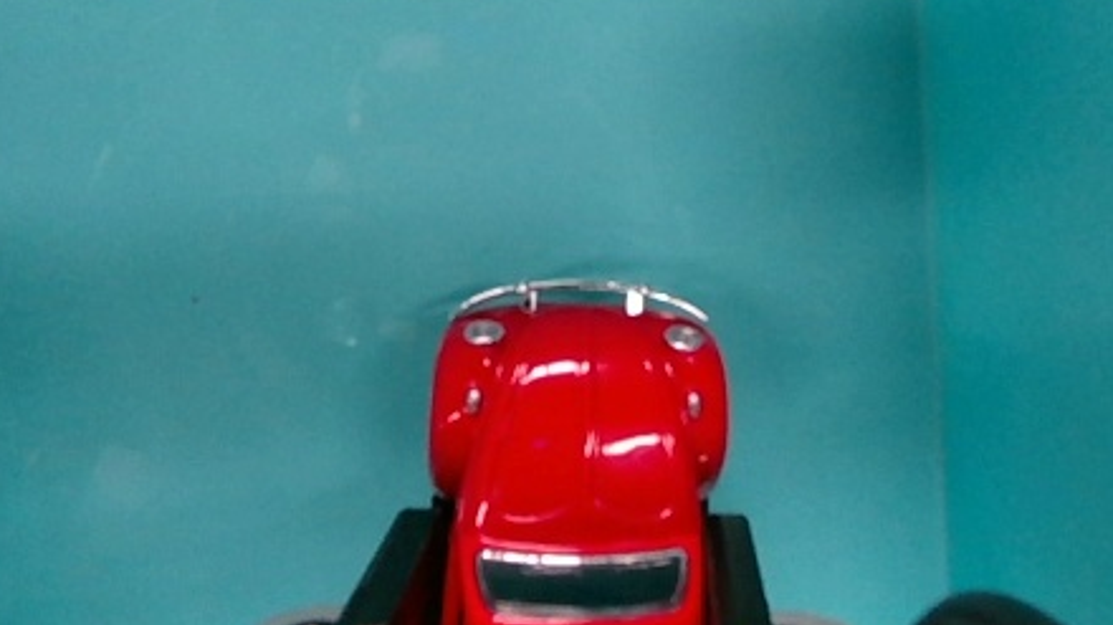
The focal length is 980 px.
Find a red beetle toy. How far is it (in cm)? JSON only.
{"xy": [580, 413], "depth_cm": 14.2}
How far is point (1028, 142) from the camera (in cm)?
15.1
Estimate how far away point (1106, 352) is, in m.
0.141
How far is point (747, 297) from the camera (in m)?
0.182
